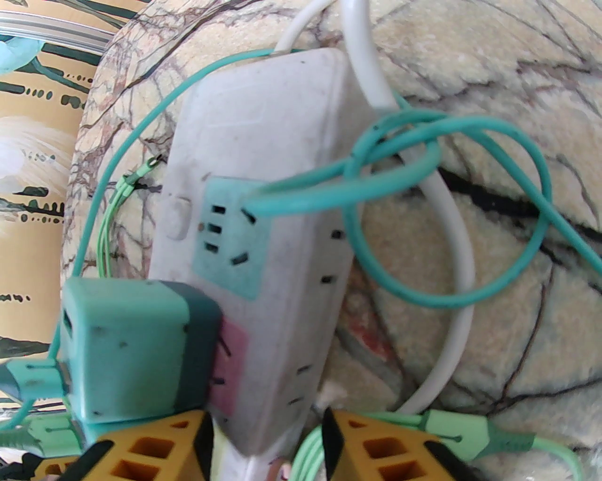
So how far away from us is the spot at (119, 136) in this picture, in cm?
Close to 25.2 centimetres.

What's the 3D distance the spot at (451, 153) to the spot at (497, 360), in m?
Estimated: 0.062 metres.

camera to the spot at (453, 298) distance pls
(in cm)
7.7 centimetres or so.

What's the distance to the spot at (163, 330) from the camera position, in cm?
7.8 centimetres from the camera.

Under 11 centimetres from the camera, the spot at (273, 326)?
Yep

